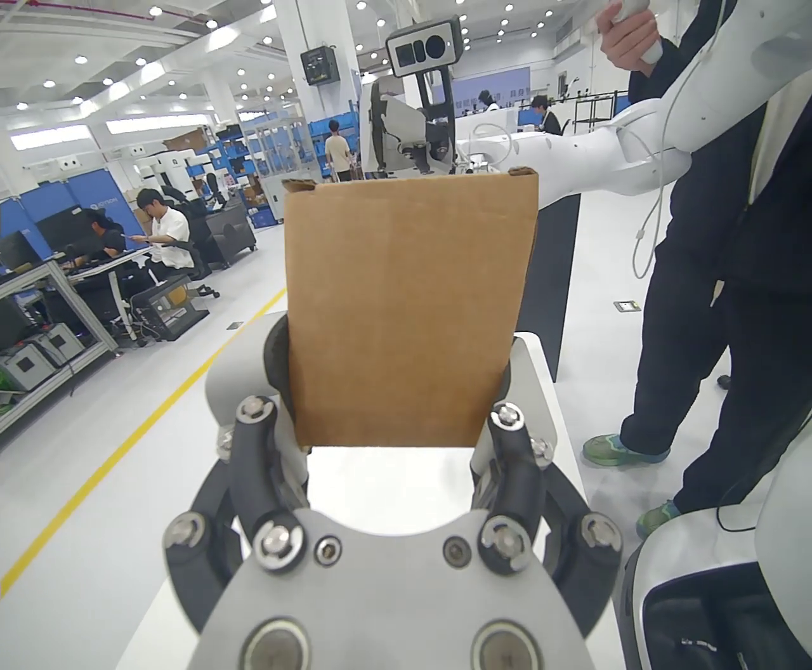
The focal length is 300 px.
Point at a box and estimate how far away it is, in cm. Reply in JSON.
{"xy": [407, 275], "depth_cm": 9.6}
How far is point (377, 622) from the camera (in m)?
0.05
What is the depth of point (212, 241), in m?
3.85
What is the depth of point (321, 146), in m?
5.79
